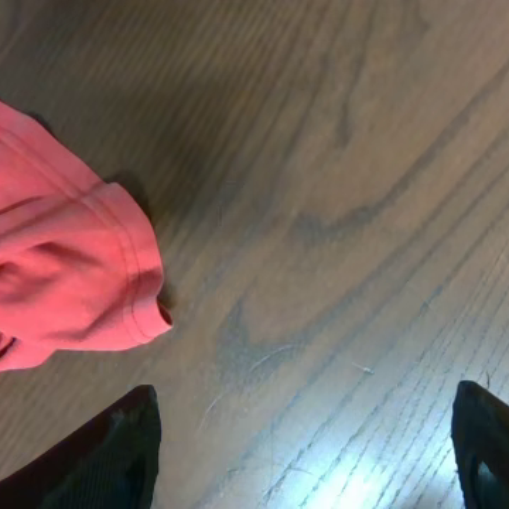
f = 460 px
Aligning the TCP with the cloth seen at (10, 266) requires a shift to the left.
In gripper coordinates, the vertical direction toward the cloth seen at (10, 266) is down.
